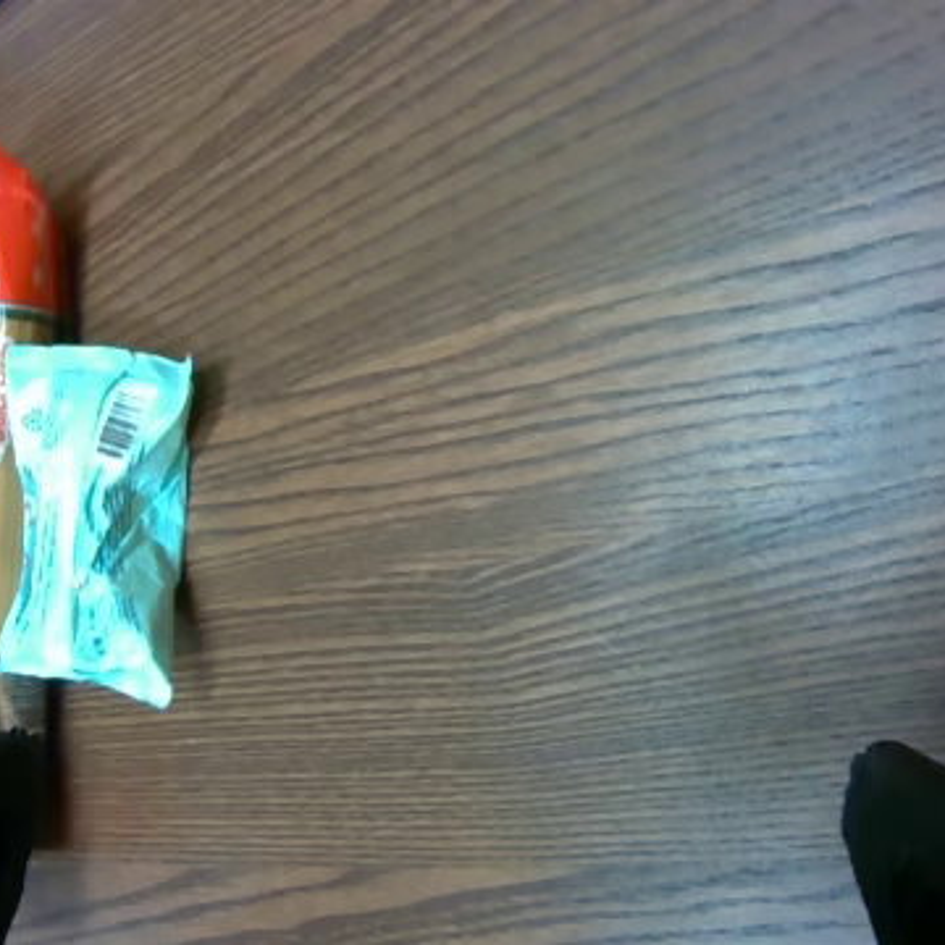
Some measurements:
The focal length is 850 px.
Q: Would moving the gripper 4 inches in its pointing direction leave it still before the teal packet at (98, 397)?
A: yes
Q: Please report the left/right offset of the printed barcode at (116, 444) from the gripper. Measure in inches.
A: left by 4.5
Q: Suppose you drive the end effector forward by 20 inches. Would you still come up short of the printed barcode at (116, 444)?
A: no
Q: Is the gripper's aim off the teal packet by no more than 2 inches?
A: no
